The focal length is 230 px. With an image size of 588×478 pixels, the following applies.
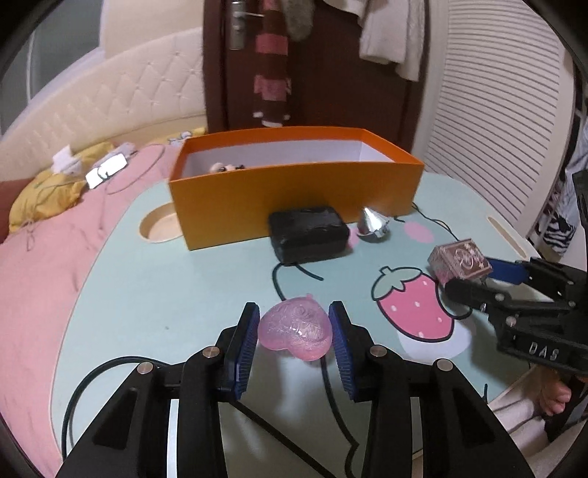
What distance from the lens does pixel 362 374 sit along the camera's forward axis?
6.8 centimetres

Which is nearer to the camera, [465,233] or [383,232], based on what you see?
[383,232]

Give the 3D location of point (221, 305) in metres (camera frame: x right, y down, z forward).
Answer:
(-0.049, 0.037, 0.144)

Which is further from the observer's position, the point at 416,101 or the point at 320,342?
the point at 416,101

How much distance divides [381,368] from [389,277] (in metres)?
0.112

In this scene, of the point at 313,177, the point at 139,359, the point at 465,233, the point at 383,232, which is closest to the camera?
the point at 139,359

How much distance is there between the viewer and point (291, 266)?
0.172 meters

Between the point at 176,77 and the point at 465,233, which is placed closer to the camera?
the point at 465,233

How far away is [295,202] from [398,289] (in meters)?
0.105

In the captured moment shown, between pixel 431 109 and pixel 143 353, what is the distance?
39.07 inches

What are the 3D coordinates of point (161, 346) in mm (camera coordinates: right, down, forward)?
(-84, 61, 117)

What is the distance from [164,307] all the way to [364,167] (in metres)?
0.187

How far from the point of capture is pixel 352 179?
0.575 feet

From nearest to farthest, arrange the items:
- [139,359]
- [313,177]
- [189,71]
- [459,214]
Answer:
[139,359] → [313,177] → [459,214] → [189,71]

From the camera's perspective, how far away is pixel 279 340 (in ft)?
0.359

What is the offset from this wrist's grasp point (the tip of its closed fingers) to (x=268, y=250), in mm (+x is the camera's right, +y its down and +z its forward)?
(-20, -34, 54)

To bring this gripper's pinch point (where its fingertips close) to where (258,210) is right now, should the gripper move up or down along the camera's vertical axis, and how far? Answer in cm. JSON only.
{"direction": "up", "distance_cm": 6.5}

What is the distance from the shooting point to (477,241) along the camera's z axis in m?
0.209

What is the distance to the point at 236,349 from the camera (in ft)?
0.257

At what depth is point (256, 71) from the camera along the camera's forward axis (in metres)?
0.551

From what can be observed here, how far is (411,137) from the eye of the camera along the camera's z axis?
2.434 feet

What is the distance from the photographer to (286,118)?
624 mm

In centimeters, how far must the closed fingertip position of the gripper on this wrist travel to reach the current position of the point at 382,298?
6.7

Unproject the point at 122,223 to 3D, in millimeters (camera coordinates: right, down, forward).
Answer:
(-202, -31, 210)

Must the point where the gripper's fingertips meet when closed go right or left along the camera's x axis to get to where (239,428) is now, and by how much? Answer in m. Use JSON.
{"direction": "left", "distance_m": 0.028}

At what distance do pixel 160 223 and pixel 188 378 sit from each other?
8.52 inches

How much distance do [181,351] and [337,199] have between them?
0.164 m
